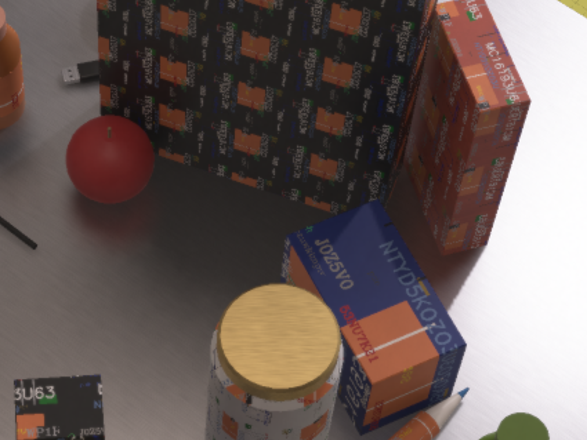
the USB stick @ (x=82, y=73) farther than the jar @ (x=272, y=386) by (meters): 0.28
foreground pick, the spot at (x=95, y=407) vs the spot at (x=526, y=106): spot at (x=95, y=407)
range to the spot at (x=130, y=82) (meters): 1.30
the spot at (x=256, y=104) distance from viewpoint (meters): 1.27
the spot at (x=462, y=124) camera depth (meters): 1.23
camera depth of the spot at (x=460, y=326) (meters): 1.31
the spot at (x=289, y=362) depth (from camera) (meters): 1.12
